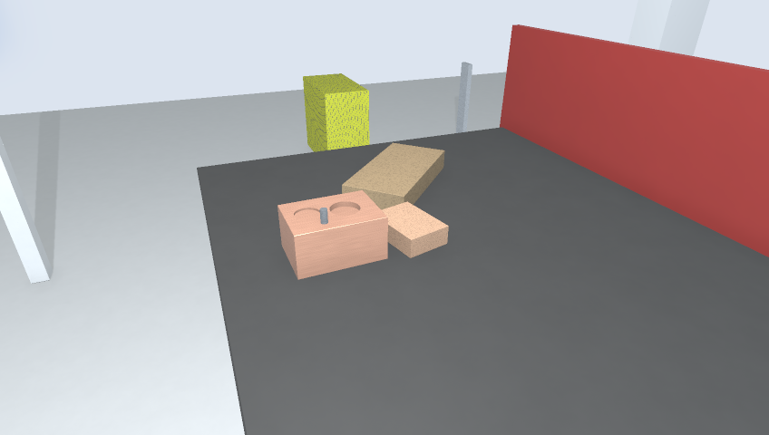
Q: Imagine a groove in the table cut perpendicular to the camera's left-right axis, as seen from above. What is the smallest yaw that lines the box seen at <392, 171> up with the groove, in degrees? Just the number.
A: 23
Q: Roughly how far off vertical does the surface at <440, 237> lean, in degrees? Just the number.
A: 0
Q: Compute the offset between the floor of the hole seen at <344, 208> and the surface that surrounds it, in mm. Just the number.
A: 9
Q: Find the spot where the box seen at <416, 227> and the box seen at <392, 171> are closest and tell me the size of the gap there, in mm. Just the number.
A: 8
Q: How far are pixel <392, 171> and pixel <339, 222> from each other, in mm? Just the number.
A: 276
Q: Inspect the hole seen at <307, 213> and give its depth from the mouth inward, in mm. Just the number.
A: 3
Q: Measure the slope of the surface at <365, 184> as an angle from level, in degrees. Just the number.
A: 1
